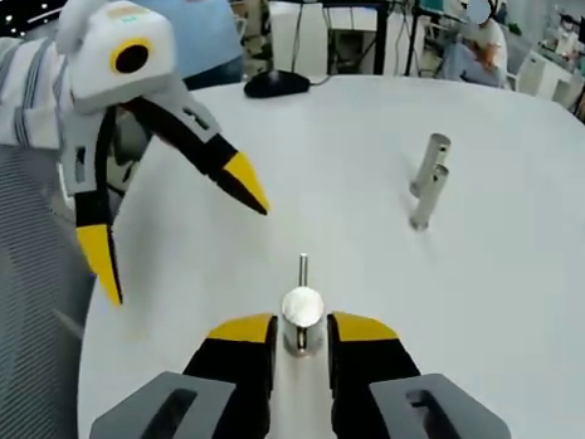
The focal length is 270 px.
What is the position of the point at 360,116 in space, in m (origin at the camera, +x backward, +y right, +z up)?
(-0.348, 0.097, 0.145)

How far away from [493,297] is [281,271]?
0.579ft

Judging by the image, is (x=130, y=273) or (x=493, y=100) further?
(x=493, y=100)

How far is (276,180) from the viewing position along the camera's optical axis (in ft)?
0.863

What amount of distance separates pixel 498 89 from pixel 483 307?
0.642m

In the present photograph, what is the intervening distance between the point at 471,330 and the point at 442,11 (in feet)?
5.879

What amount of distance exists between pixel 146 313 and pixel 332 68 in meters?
2.163

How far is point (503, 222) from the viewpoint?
8.37 inches

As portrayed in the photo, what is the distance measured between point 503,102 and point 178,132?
651 millimetres

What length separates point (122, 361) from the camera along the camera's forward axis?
145 mm

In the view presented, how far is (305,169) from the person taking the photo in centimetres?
27.3

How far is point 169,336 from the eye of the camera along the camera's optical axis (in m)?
0.162

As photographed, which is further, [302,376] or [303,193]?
[303,193]

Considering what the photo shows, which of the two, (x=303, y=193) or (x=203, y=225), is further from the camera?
(x=303, y=193)

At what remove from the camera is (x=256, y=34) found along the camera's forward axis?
272.6 centimetres

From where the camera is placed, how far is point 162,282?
191mm

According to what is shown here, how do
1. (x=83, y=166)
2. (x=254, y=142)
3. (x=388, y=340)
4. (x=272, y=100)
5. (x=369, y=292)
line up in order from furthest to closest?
(x=272, y=100)
(x=254, y=142)
(x=369, y=292)
(x=83, y=166)
(x=388, y=340)

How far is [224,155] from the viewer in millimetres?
184

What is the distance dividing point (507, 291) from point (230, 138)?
1.130 ft

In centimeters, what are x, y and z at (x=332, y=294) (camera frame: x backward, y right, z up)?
(-18.3, 2.8, -5.4)

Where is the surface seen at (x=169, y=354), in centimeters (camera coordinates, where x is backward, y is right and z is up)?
(-15.3, -8.4, -9.5)

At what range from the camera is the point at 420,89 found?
0.423 metres

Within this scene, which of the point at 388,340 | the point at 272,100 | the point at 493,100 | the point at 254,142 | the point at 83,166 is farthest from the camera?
the point at 493,100
